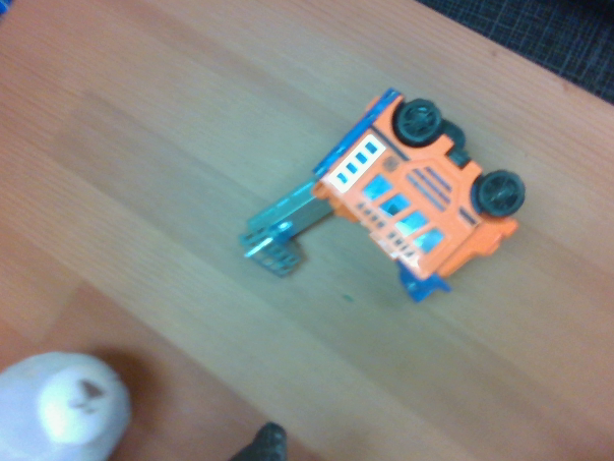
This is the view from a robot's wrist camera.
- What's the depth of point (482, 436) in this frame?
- around 30.0 centimetres
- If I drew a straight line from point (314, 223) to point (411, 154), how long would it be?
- around 6.6 centimetres
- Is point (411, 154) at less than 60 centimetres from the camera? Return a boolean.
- true
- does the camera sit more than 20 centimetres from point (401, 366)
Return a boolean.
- true
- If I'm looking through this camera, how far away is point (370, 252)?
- around 31.6 centimetres
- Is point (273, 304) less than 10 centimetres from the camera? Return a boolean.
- false
